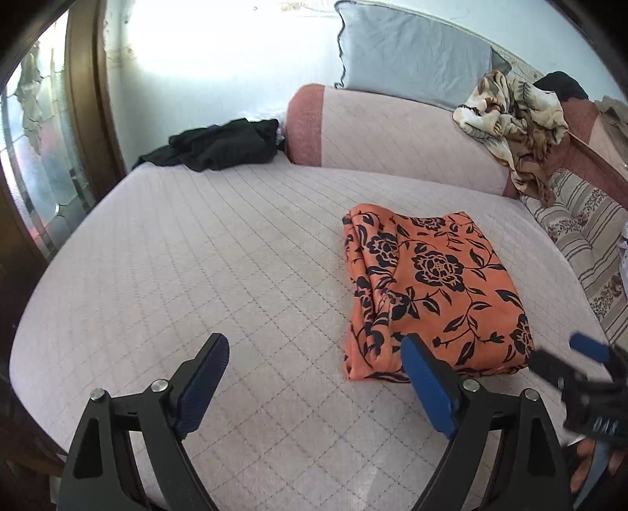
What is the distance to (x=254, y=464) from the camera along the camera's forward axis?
6.01 inches

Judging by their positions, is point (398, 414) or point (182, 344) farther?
point (182, 344)

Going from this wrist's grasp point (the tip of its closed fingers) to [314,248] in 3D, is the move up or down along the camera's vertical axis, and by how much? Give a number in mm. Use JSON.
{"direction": "up", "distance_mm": 63}

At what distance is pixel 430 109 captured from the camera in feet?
1.889

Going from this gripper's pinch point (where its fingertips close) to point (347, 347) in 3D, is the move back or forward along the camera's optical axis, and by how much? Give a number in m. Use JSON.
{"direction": "forward", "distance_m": 0.089}

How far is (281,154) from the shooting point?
2.017 ft

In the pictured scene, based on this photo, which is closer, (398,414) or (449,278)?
(398,414)

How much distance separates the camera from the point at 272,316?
258 mm

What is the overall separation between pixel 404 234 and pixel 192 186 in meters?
0.462

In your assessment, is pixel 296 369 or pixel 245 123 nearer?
pixel 296 369

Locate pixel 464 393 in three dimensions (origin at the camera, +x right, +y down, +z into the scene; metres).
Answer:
(0.052, 0.043, 0.063)

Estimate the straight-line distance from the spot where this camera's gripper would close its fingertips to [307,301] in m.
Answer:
0.144

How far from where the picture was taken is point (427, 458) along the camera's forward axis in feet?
0.499

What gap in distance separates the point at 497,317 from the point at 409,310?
0.115 meters

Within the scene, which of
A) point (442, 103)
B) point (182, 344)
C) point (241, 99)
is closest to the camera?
point (182, 344)

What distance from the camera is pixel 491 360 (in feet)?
0.596

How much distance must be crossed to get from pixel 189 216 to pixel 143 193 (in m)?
0.233

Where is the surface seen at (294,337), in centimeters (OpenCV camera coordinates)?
(-1.9, 7.1, 24.1)

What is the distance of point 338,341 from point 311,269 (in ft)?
0.346

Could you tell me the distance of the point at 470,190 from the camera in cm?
57.1

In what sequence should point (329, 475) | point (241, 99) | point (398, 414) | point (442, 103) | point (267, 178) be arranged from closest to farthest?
point (329, 475)
point (398, 414)
point (267, 178)
point (442, 103)
point (241, 99)

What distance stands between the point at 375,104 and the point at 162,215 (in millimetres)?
647

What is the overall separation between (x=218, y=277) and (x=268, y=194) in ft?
0.733

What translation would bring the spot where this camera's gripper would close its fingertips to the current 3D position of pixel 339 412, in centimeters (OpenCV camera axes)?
(2.4, 9.6, 5.9)

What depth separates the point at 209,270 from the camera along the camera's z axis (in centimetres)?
30.7

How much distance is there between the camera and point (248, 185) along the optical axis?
1.579 feet

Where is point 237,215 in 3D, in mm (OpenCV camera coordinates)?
(-132, -91, 398)
